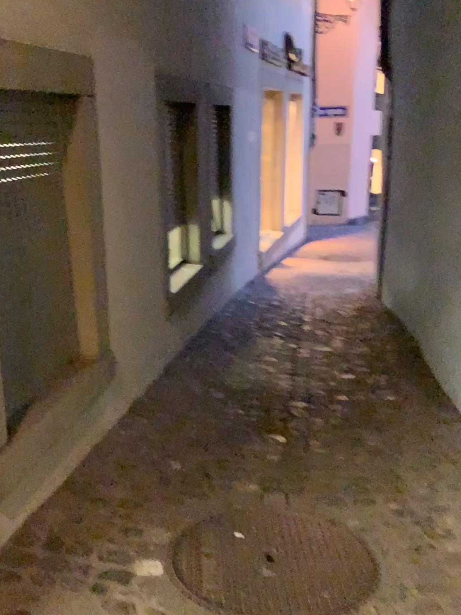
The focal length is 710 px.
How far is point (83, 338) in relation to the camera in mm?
3215

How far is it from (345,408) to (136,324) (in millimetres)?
1217

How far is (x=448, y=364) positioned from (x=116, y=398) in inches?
72.4

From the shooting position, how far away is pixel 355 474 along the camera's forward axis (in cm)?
305

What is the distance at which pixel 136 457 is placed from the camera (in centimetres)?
313

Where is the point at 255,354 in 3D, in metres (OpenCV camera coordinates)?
(0.17, 0.33, 4.89)

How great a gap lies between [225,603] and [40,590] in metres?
0.57

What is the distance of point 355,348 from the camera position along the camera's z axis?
198 inches

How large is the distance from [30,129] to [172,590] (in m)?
1.75

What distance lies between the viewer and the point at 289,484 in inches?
117

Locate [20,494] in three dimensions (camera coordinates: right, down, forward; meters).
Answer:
(-0.74, 0.66, 2.46)

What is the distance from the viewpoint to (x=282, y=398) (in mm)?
4028

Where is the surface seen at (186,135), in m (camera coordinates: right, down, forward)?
(-0.30, -1.17, 4.82)

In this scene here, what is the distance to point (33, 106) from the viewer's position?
2.72 metres

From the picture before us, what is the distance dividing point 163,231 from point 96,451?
62.0 inches

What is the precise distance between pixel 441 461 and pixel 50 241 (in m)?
1.95

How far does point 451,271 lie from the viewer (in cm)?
406

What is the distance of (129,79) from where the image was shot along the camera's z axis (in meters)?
3.54
